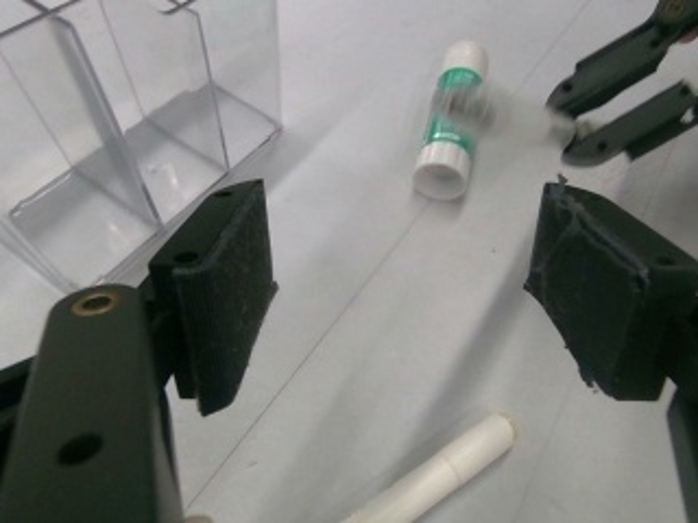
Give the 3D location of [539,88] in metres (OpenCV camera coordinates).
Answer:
(0.116, -0.105, 0.281)

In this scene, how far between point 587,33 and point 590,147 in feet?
0.73

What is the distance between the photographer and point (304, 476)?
0.16 metres

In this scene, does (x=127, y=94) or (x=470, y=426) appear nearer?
(x=127, y=94)

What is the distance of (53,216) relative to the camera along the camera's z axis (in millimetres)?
158

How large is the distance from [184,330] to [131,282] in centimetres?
12.9

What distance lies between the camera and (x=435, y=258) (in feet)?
0.69

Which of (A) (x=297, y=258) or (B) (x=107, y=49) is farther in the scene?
(A) (x=297, y=258)

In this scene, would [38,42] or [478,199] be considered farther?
[478,199]

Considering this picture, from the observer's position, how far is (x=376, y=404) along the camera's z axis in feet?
0.57

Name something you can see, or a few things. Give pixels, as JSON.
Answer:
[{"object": "green glue stick", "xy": [448, 125]}, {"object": "clear box", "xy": [114, 131]}]

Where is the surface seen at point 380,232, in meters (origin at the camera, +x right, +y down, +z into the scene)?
(0.015, -0.013, 0.216)

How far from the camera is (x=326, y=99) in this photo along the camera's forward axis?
0.26 metres

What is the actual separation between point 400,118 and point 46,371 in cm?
22.5

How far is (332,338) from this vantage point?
0.19 meters

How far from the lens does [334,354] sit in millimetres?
184

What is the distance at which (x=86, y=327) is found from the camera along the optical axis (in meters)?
0.07

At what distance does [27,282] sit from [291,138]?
131 mm
